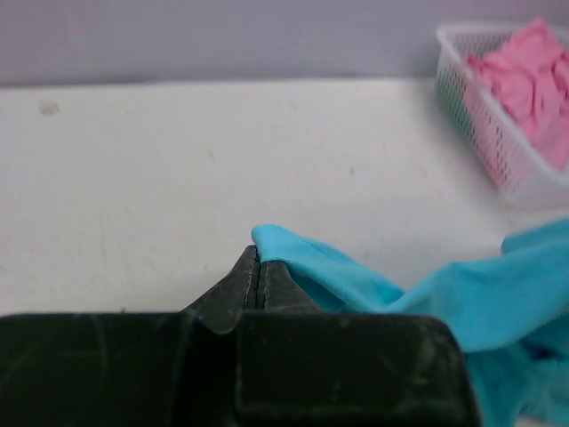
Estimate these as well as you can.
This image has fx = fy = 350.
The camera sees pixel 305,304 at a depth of 8.6cm.
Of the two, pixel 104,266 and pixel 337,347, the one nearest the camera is pixel 337,347.
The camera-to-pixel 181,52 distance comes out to 56.2cm.
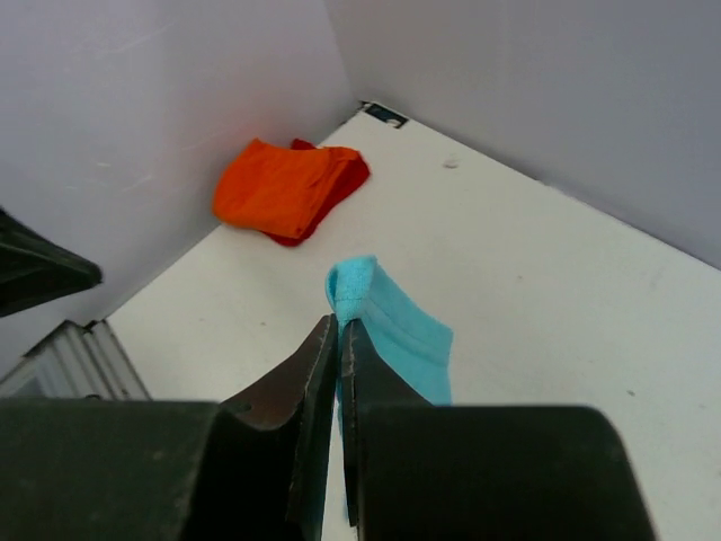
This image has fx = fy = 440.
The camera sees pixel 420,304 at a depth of 67.5cm.
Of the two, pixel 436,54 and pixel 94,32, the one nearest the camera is pixel 94,32.
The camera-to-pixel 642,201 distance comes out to 61.7cm.
